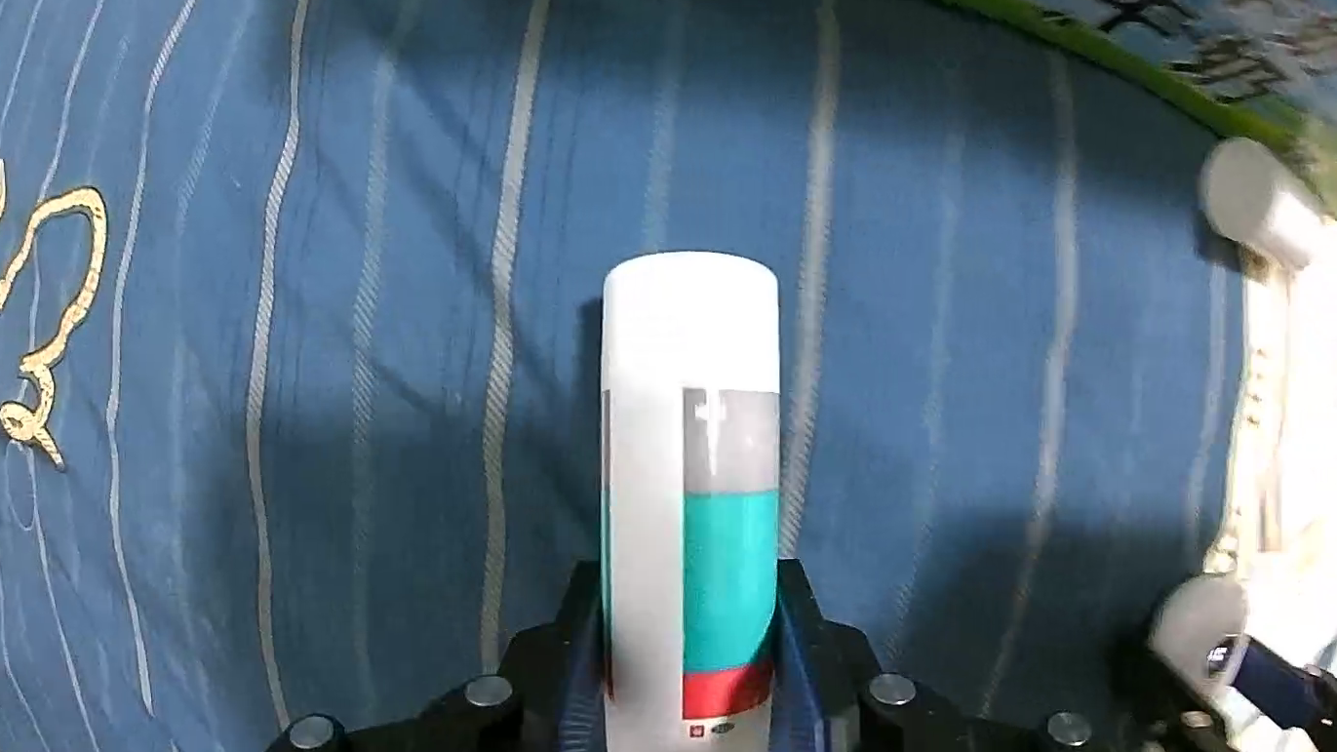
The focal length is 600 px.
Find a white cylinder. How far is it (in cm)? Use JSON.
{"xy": [688, 547], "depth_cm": 9.1}
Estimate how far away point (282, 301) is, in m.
0.112
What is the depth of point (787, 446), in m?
0.120
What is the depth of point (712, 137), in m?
0.112
